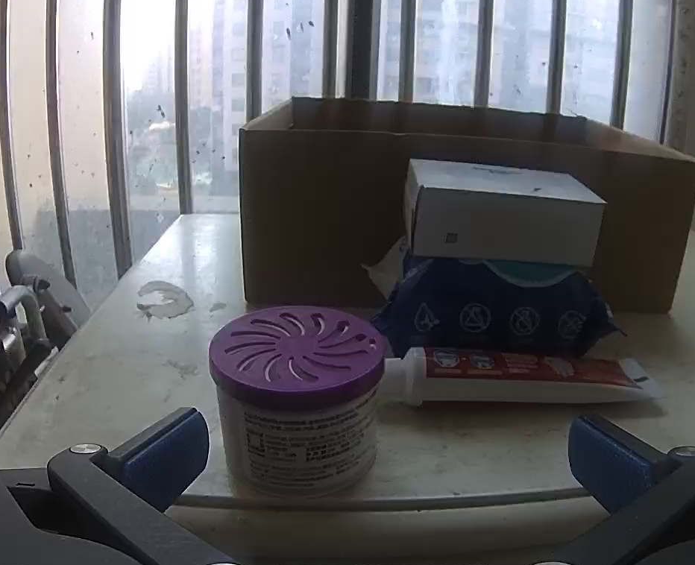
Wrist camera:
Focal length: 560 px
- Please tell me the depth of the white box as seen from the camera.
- 251 mm.
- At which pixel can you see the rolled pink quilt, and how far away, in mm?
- This image doesn't seem to have a rolled pink quilt in it.
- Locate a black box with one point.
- This image doesn't seem to have a black box in it.
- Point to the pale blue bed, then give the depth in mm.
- This image doesn't seem to have a pale blue bed in it.
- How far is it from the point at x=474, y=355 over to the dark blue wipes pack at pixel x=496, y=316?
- 30 mm.
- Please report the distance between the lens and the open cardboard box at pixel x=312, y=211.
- 317 mm.
